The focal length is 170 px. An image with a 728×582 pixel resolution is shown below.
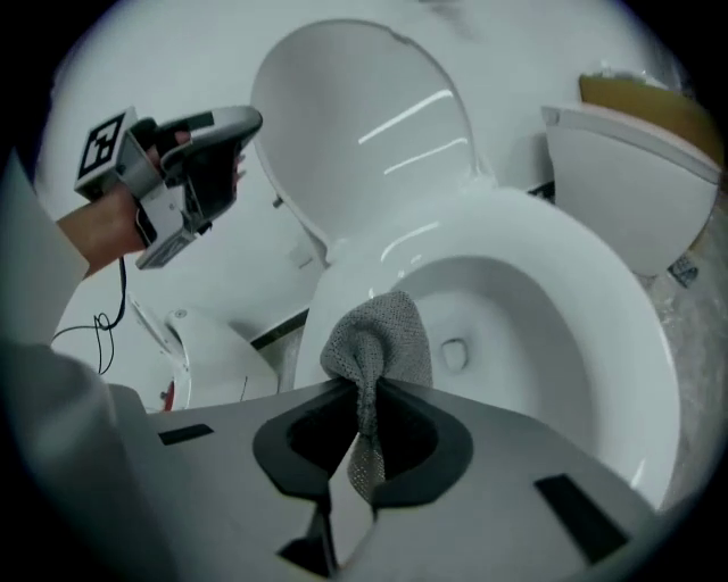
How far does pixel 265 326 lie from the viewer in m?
0.955

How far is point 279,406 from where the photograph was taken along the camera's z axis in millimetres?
61

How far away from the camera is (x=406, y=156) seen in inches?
9.70

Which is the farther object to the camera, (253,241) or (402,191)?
(253,241)

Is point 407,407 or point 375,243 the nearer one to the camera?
point 407,407

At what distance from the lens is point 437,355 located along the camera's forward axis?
384 mm

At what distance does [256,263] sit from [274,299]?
22.3 centimetres

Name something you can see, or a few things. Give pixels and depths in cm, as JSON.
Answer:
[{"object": "cloth", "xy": [382, 335], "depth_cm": 10.8}]

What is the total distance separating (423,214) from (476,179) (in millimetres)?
120

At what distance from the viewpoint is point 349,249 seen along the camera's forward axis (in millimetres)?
294

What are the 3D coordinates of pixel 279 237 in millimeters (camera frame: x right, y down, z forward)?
(-380, -232, 663)

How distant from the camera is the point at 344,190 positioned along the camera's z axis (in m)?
0.281

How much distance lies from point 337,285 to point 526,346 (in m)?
0.326

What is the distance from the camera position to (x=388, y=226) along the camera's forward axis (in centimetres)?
27.6

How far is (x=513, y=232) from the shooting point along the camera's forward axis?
0.162 metres

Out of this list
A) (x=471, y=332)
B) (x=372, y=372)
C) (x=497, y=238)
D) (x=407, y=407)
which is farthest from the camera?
(x=471, y=332)

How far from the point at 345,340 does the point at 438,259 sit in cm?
18.8

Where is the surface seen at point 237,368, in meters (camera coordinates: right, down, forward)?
(-0.597, 0.351, 0.629)
